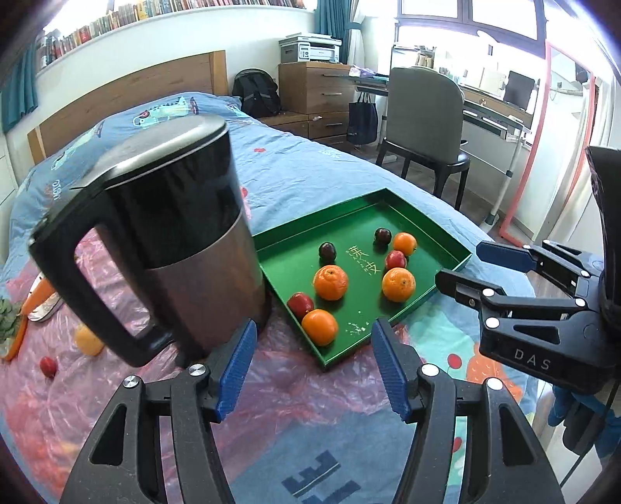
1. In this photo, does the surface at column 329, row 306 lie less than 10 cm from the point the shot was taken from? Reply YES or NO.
NO.
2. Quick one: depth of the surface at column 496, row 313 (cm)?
9.7 cm.
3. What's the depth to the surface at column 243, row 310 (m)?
0.238 m.
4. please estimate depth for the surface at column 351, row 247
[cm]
37.6 cm.
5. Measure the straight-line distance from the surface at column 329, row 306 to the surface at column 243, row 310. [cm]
11.4 cm.
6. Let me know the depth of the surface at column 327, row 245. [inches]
13.5 in.
